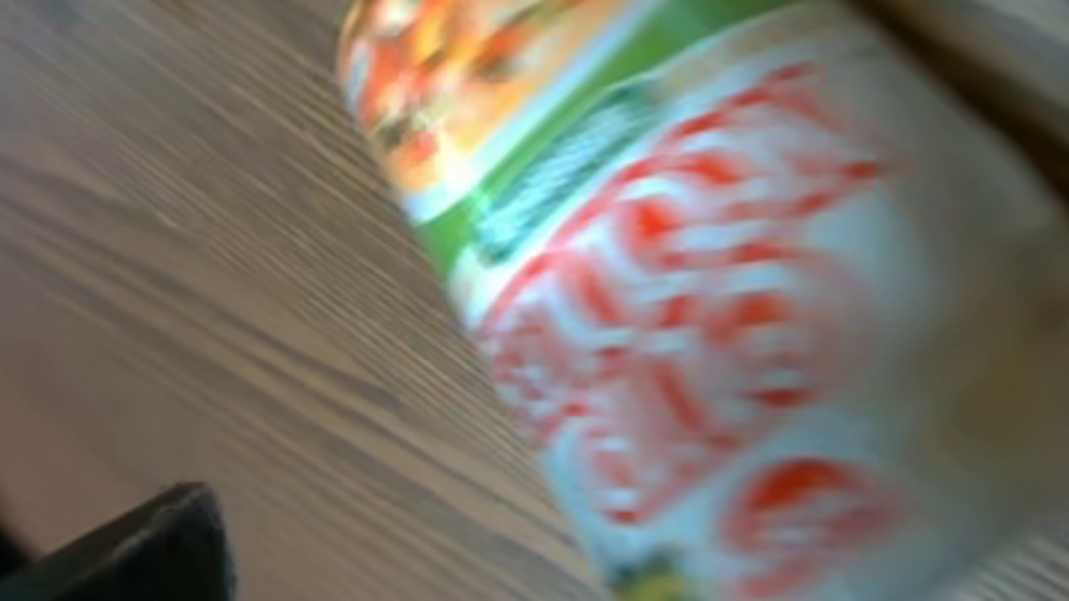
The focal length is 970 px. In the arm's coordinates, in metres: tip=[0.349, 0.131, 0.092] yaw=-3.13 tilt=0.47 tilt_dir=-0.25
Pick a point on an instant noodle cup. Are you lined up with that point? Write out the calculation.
Instant noodle cup: at (775, 275)
Going straight down, the gripper lands at: (751, 441)
Error right in the picture ≈ -0.001 m
Error up in the picture ≈ 0.018 m
Picture right, in the arm's axes = (cos(yaw), sin(yaw)) = (cos(-3.13), sin(-3.13)) = (-1.000, -0.012)
Picture up, in the arm's axes = (-sin(yaw), cos(yaw)) = (0.012, -1.000)
Move = error right × picture right + error up × picture up = -0.001 × (-1.000, -0.012) + 0.018 × (0.012, -1.000) = (0.001, -0.018) m
New position = tip + move = (0.349, 0.131) + (0.001, -0.018) = (0.350, 0.113) m
Distance to move = √(0.001² + (-0.018)²) = 0.018 m
Lined up (within 0.02 m)? 0.018 < 0.02, so yes
